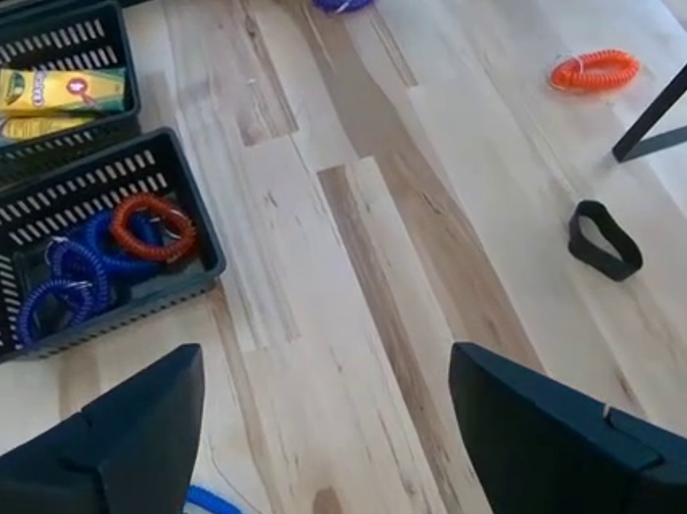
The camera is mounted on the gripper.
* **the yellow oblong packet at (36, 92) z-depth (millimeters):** 392
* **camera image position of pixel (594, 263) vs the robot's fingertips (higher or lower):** higher
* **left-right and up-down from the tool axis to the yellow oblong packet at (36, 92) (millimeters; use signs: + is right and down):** -201, -46
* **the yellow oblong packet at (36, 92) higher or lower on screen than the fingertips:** higher
